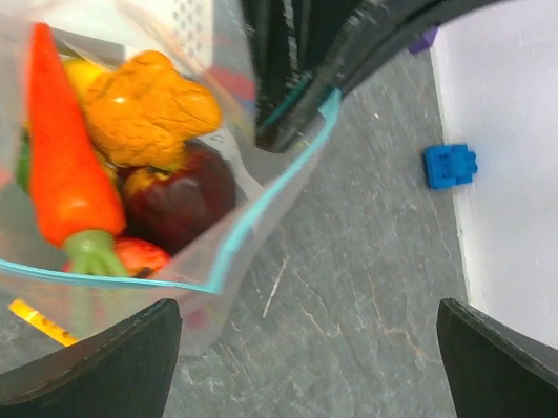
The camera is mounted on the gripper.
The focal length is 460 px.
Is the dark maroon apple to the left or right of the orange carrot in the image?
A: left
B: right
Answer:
B
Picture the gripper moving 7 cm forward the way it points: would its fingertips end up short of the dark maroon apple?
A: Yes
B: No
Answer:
A
